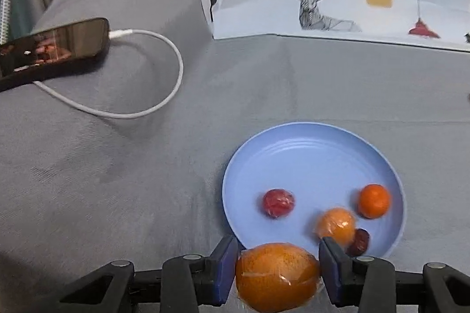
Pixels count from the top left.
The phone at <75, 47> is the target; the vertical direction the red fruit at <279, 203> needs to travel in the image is up.
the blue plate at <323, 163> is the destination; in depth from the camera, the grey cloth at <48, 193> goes farther
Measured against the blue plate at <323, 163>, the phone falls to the left in the image.
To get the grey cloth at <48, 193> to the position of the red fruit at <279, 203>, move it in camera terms 15.7 centimetres to the right, 2.0 centimetres down and 15.0 centimetres forward.
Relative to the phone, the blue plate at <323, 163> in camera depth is farther.
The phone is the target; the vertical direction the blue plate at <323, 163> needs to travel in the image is up.
